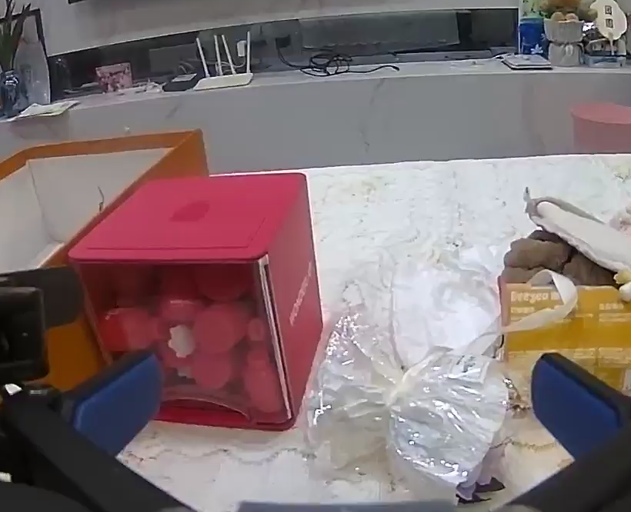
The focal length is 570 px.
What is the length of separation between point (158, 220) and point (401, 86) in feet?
5.03

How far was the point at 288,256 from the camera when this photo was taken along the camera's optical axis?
1.038 ft

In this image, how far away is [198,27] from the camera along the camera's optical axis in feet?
6.33

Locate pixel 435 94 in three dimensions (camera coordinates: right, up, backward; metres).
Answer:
(0.370, 0.502, -1.717)

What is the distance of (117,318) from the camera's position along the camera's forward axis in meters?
0.31

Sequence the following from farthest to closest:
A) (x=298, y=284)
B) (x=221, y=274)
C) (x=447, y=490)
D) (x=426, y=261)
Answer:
(x=426, y=261), (x=298, y=284), (x=221, y=274), (x=447, y=490)

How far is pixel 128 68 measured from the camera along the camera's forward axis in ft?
6.70

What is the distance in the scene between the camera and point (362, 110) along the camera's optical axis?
1.77m

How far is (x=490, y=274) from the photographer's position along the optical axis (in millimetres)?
423

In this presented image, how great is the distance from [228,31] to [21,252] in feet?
5.22

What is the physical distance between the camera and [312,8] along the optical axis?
1863 millimetres

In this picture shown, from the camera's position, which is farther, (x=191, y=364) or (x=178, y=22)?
(x=178, y=22)

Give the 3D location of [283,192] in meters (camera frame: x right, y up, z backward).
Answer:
(-0.019, 0.037, -0.333)

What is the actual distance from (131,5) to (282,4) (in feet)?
1.88

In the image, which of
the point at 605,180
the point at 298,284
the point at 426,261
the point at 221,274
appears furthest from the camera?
the point at 605,180

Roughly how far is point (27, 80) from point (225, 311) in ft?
7.17

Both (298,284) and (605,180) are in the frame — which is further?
(605,180)

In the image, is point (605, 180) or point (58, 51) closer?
point (605, 180)

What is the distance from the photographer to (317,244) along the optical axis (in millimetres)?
520

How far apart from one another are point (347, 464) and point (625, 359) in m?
0.16

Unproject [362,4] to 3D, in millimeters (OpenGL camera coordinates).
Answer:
(152, 860, -1837)

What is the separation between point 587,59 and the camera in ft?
5.49

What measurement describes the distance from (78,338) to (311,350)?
0.15 metres
